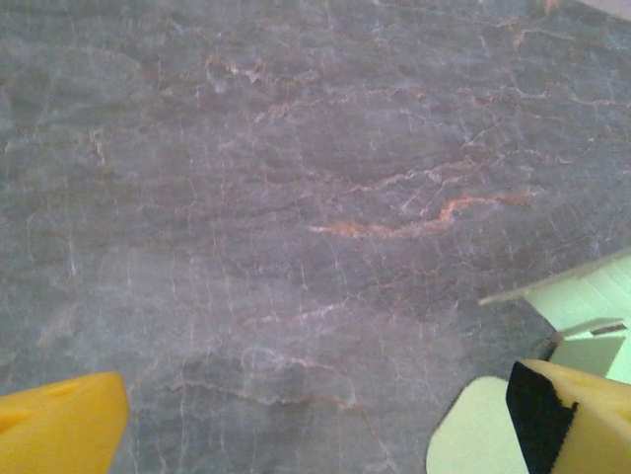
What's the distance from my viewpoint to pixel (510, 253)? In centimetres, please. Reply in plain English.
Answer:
Close to 27.1 cm.
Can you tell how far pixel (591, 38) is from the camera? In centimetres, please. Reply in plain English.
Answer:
37.2 cm.
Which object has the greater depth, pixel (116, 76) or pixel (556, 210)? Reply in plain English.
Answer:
It would be pixel (556, 210).
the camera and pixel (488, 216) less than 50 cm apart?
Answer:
Yes.
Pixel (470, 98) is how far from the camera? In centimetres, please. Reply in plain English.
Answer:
It's about 30.9 cm away.
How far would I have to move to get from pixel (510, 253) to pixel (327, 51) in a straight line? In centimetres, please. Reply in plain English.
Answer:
~19.8 cm
